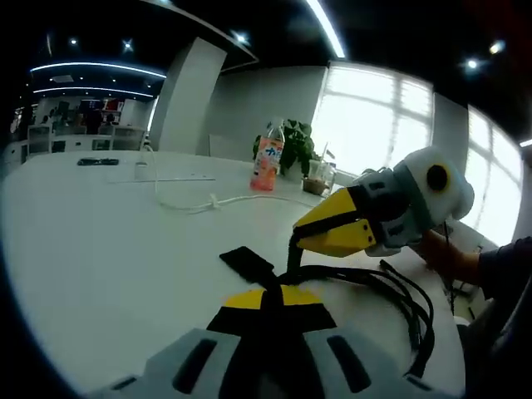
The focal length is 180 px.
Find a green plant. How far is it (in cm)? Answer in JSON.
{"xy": [298, 149], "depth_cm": 78.6}
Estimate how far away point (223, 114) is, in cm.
321.0
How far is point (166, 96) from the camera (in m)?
1.950
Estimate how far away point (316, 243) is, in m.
0.102
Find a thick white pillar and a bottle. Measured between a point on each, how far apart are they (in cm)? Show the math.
Thick white pillar: at (193, 74), depth ~ 195.0 cm
Bottle: at (270, 145), depth ~ 42.3 cm
Gap across the image ~ 215.7 cm
Depth gap = 195.0 - 42.3 = 152.7 cm
Distance = sqrt(gap across the image**2 + depth gap**2) = sqrt(215.7**2 + 152.7**2) = 264.3 cm
